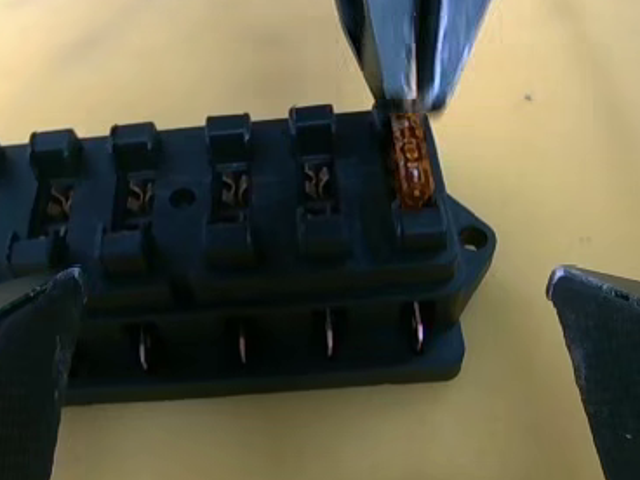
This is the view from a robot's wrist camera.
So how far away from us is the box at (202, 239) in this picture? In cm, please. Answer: approximately 11.2 centimetres
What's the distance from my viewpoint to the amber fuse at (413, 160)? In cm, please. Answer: approximately 11.1 centimetres
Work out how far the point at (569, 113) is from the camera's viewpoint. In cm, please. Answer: approximately 16.0 centimetres
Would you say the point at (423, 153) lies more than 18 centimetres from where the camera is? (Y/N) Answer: N
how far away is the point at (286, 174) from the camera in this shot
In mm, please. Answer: approximately 120 millimetres
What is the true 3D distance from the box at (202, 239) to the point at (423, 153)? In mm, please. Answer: approximately 38 millimetres
